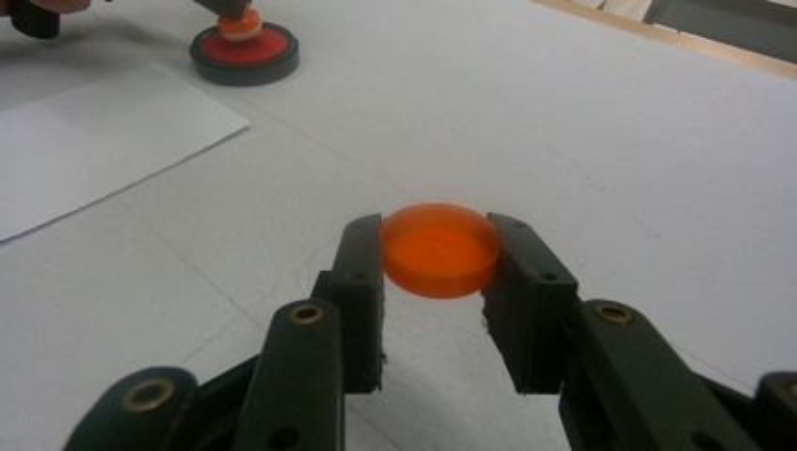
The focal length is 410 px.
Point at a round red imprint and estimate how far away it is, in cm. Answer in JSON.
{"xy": [262, 47], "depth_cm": 26.5}
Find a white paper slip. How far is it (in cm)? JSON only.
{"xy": [100, 136], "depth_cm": 21.2}
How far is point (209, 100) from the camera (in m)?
0.24
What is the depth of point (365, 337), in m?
0.07
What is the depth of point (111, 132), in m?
0.21
